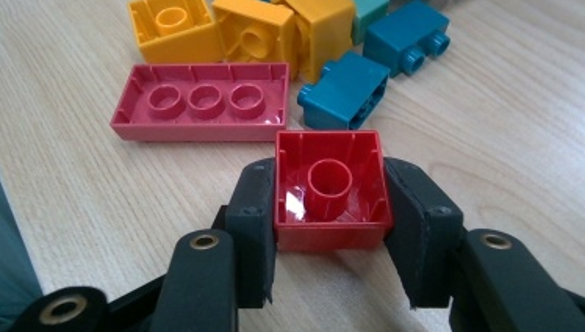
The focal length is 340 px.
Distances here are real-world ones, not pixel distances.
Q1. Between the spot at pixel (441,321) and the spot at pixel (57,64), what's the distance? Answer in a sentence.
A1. The straight-line distance between the spot at pixel (441,321) and the spot at pixel (57,64) is 8 inches.

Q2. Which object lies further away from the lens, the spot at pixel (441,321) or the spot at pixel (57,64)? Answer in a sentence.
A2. Out of the spot at pixel (441,321) and the spot at pixel (57,64), the one further from the camera is the spot at pixel (57,64).

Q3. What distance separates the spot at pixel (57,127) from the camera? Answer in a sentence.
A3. The range from the camera to the spot at pixel (57,127) is 6 inches.

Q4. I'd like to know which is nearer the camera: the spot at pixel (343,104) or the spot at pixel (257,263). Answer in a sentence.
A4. Between the spot at pixel (343,104) and the spot at pixel (257,263), the lens is nearest to the spot at pixel (257,263).

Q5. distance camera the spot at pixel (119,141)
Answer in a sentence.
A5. Seen from the camera, the spot at pixel (119,141) lies at a depth of 5 inches.

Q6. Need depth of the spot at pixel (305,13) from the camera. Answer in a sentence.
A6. Relative to the camera, the spot at pixel (305,13) sits at a depth of 5 inches.

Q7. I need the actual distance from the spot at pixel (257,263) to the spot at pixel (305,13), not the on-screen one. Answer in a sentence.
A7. The actual distance between the spot at pixel (257,263) and the spot at pixel (305,13) is close to 4 inches.

